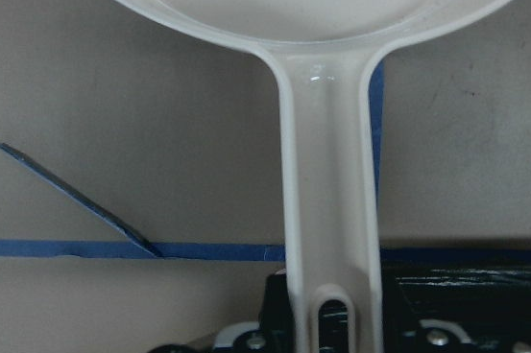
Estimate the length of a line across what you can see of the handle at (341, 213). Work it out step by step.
Physical size ≈ 2.9 cm
Edge pixels: (285, 215), (375, 213)
Size in pixels = sqrt((375 - 285)^2 + (215 - 213)^2) = 90 px
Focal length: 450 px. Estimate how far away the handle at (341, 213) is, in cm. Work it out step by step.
Depth = focal length * physical size / size in pixels = 450 * 2.9 / 90 = 14.5 cm
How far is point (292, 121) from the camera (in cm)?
14.6
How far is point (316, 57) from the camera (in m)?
0.153
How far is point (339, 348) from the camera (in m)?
0.130
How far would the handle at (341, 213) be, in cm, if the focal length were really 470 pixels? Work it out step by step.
Depth = focal length * physical size / size in pixels = 470 * 2.9 / 90 = 15.1 cm
